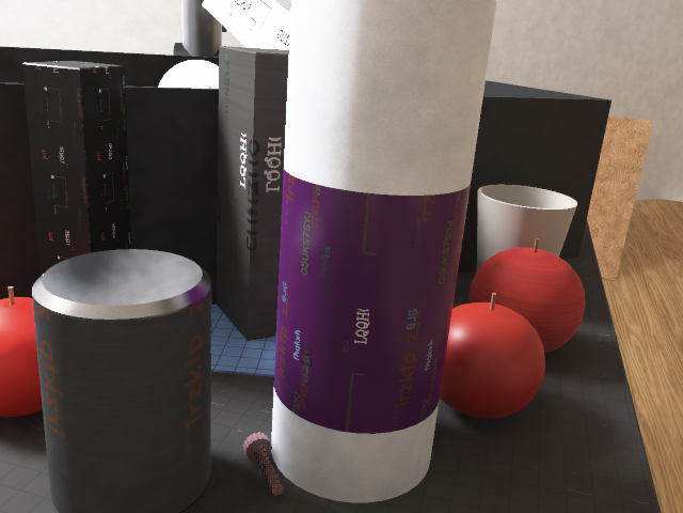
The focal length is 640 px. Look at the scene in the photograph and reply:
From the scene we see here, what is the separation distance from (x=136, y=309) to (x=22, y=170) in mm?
224

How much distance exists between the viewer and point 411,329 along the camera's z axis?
28.7 cm

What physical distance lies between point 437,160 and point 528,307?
0.681 feet

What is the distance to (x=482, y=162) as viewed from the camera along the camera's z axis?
23.58 inches

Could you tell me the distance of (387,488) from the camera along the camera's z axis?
0.32 meters

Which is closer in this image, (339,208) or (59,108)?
(339,208)

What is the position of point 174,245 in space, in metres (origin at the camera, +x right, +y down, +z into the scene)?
(-0.126, -0.008, 0.483)

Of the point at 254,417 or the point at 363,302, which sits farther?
the point at 254,417

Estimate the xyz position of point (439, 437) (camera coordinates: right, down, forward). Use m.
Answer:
(0.056, 0.104, 0.369)

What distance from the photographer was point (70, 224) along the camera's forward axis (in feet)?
1.28

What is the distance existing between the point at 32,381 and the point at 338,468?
16.6 cm

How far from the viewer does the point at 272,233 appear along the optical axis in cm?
44.0

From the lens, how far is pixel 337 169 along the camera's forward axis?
0.860 feet

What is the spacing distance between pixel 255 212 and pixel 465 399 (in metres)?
0.18

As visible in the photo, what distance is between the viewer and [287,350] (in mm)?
307

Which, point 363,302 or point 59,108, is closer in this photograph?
point 363,302

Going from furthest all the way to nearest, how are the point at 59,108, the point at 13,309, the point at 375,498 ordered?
the point at 59,108 > the point at 13,309 > the point at 375,498

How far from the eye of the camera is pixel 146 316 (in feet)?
0.82

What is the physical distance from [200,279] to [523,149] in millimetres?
429

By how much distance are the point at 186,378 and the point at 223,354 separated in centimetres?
16.8

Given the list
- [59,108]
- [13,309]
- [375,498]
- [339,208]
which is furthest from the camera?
[59,108]

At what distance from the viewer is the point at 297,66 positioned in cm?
26.7

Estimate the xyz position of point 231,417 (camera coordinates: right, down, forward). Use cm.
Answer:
(-6.4, 9.4, 37.3)
